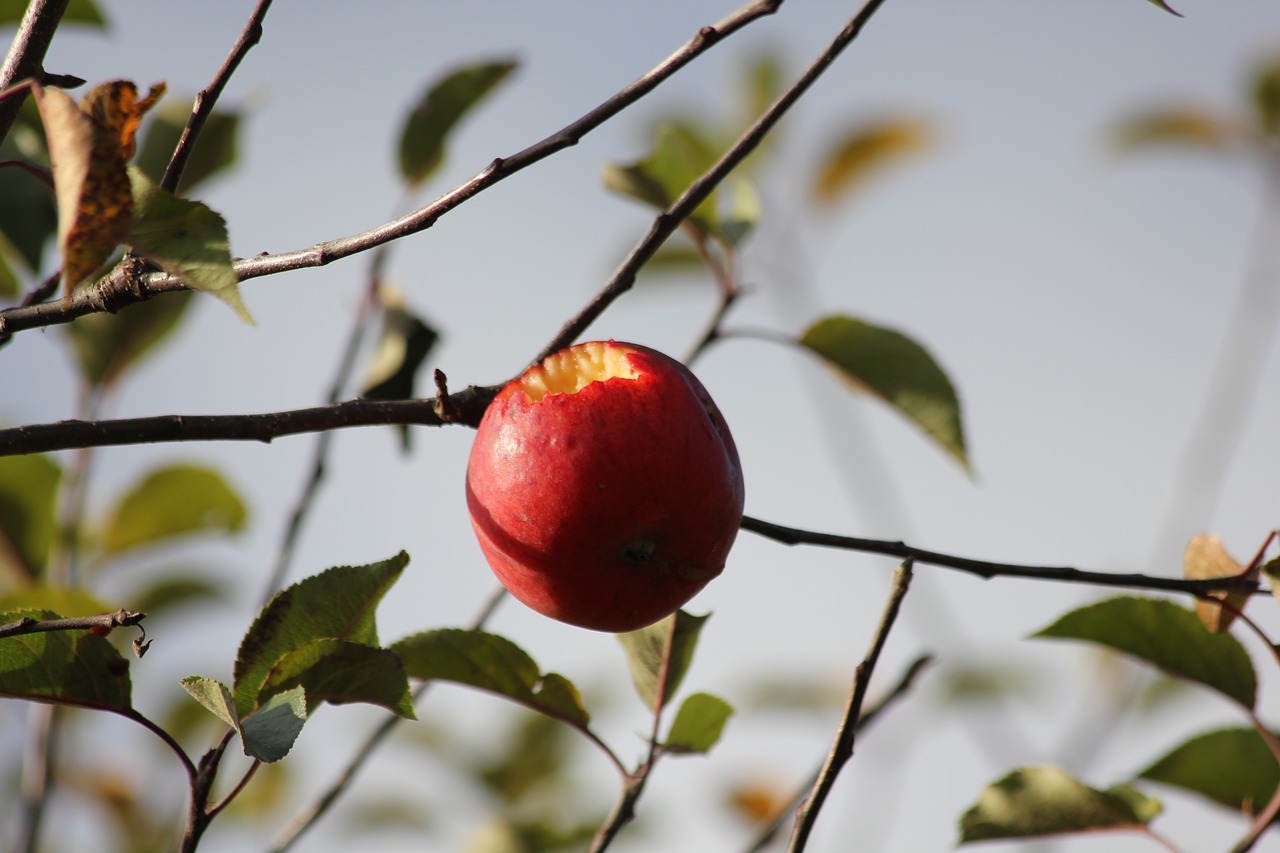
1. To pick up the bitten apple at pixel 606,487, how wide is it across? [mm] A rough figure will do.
71 mm
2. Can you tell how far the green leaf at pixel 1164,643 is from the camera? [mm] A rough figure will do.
533 mm
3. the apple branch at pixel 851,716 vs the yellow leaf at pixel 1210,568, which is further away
The yellow leaf
